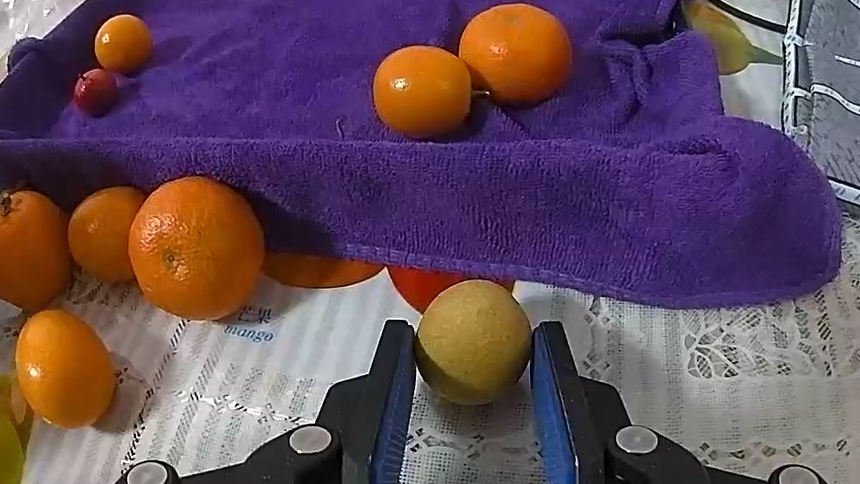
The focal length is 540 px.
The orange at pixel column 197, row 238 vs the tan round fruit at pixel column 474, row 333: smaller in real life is the tan round fruit.
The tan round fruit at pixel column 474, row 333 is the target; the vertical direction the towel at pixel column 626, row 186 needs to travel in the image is down.
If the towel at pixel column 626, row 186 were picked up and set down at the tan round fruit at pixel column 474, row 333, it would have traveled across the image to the left.
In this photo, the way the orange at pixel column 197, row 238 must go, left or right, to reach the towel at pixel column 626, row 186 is right.
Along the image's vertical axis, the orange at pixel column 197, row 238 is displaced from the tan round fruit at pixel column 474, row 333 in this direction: up.
